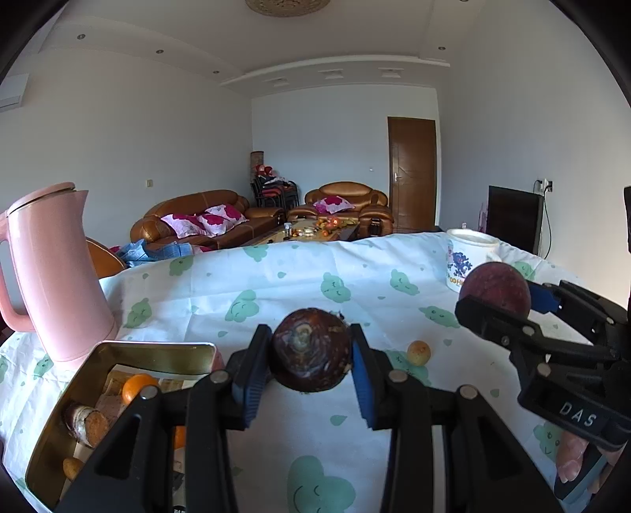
[request] To slide the small yellow-brown round fruit at 419,353 toward the dark brown round fruit at 310,349, which way should I push it, right or left, from the camera's view?
[reply] left
[request] If you scanned the image starting at its right edge, which would you reach last, the small yellow-brown round fruit at 419,353 or the dark brown round fruit at 310,349?
[reply] the dark brown round fruit
[request] Which wording, closer to or farther from, turns 'the dark brown round fruit at 310,349 is ___ the lens than the small yellow-brown round fruit at 419,353' into an incorrect statement?
[reply] farther from
